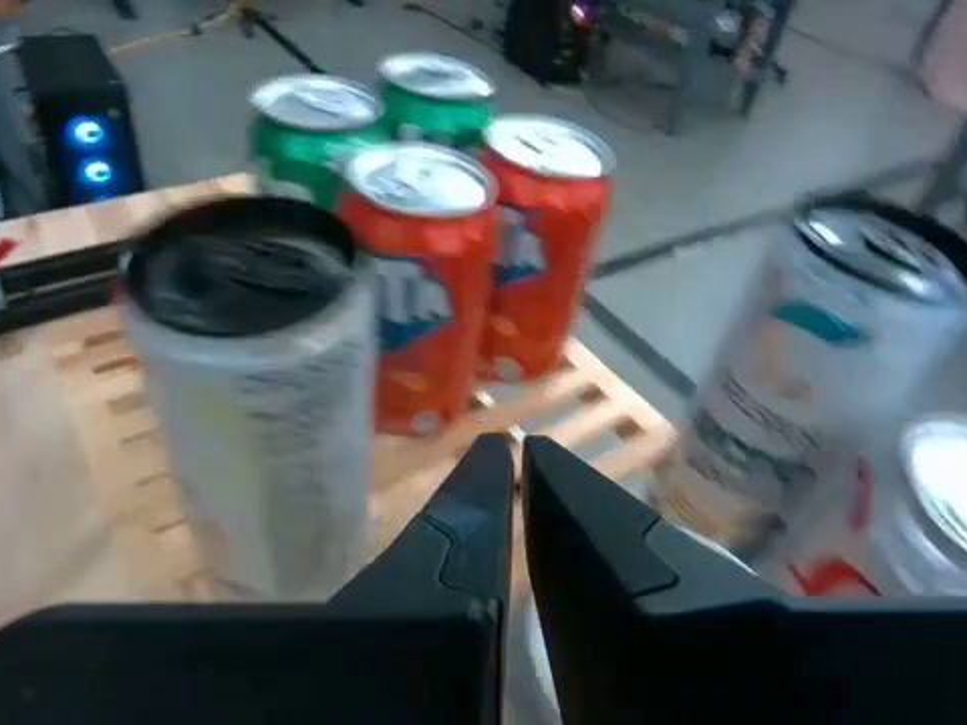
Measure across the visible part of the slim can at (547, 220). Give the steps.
Real size ≈ 12.4 cm
Edges: (546, 373), (549, 118)
Apparent size = sqrt((549 - 546)^2 + (373 - 118)^2) = 255 px
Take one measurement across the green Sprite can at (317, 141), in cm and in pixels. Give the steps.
Real size ≈ 5.5 cm
Edges: (250, 141), (377, 141)
Apparent size = 377 - 250 = 127 px
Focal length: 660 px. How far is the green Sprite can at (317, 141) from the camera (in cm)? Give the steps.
Depth = focal length * real size / apparent size = 660 * 5.5 / 127 = 28.6 cm
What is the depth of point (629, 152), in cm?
290.7
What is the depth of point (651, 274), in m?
2.234
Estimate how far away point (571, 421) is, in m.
0.334
